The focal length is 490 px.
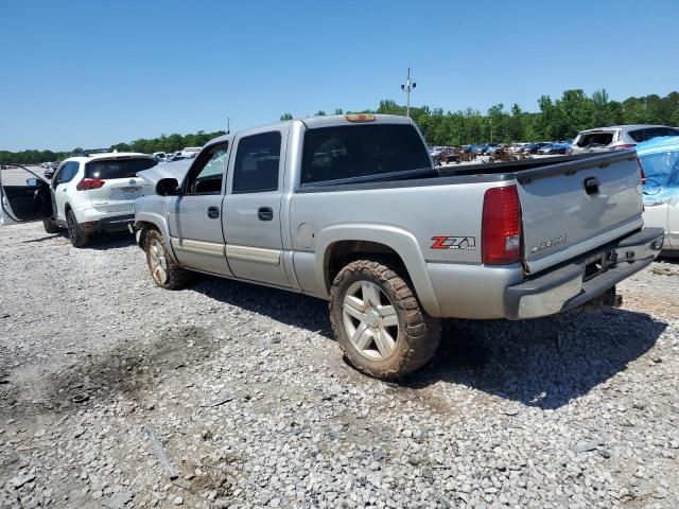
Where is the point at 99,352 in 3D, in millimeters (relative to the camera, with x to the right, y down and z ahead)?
(-2234, 912, 4602)

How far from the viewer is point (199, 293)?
20.5 ft

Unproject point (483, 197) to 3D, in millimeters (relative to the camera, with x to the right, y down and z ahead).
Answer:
(799, -316, 2752)

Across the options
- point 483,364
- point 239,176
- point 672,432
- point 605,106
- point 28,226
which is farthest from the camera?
point 605,106

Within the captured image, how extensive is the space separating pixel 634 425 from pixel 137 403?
3.31 m

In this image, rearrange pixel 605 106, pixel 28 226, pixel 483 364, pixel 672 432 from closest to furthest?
pixel 672 432 → pixel 483 364 → pixel 28 226 → pixel 605 106

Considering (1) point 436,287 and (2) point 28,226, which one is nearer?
(1) point 436,287

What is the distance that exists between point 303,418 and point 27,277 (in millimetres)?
6900

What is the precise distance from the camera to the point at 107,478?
284 centimetres

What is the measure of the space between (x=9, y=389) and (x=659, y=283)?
636cm

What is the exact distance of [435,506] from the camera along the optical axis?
2.42 meters

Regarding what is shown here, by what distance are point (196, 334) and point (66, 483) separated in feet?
6.81

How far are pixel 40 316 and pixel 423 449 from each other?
5068 mm

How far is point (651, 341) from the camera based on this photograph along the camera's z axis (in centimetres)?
390

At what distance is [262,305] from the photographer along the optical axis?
5520 millimetres

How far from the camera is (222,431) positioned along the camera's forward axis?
3.21m

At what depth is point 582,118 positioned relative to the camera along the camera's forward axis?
59.2 m

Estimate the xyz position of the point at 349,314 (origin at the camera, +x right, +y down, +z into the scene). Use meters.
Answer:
(0.08, 0.45, 3.72)

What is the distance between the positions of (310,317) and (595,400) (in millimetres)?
2693

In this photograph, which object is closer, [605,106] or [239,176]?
[239,176]

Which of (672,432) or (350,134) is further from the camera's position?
(350,134)

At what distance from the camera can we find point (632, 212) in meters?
3.79

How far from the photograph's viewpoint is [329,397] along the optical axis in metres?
3.48
